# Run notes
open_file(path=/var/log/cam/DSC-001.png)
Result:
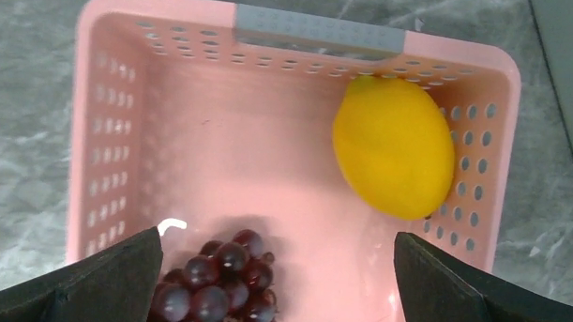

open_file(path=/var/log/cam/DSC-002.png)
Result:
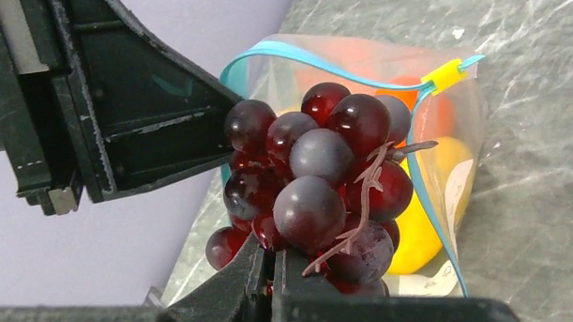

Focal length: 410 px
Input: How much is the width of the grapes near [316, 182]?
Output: around 1.9cm
